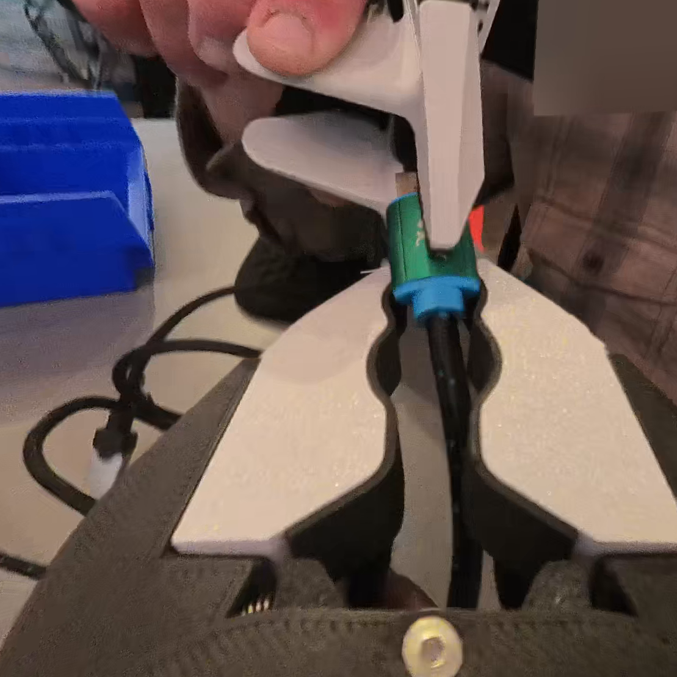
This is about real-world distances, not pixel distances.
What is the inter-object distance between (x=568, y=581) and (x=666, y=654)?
0.039 feet

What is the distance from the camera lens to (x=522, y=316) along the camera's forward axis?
0.098 metres

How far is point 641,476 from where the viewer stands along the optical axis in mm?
65

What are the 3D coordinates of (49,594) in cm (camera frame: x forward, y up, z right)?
(6.7, -2.9, -3.2)

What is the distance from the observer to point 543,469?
0.224 ft

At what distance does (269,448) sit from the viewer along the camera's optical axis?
0.261 feet

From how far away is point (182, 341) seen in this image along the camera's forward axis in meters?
0.283

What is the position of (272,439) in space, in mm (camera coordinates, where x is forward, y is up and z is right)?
(81, -16, -9)

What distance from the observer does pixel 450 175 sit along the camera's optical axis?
10.2 centimetres

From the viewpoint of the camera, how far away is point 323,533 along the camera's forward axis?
6.8 centimetres

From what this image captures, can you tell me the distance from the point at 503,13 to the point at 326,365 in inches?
7.37

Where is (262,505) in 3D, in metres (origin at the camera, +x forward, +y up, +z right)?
(0.072, -0.022, -0.009)

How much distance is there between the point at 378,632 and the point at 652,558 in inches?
1.37

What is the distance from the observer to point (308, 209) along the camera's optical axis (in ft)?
1.110

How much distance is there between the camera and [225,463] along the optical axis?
0.079 meters
